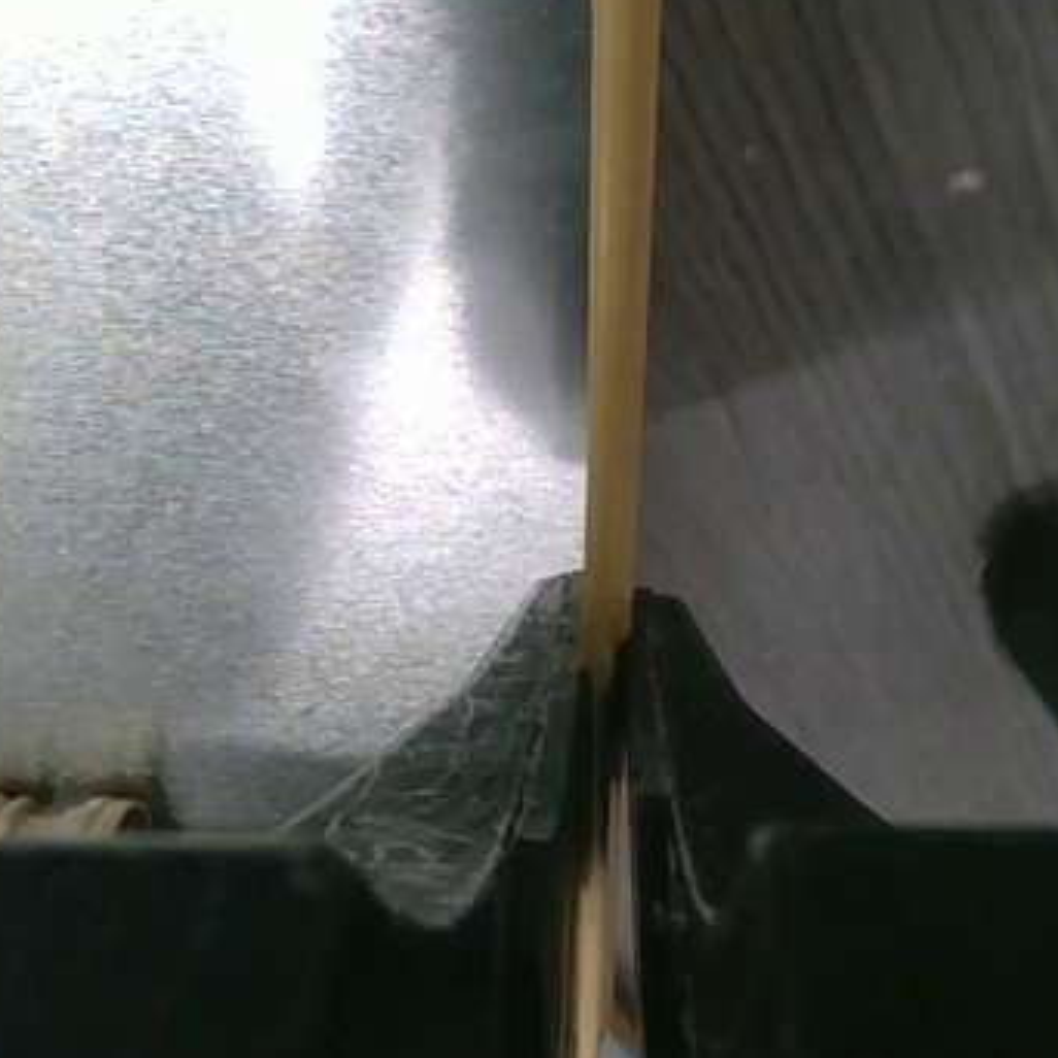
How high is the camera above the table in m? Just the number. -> 0.132
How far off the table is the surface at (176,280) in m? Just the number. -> 0.000
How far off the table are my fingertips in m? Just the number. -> 0.031
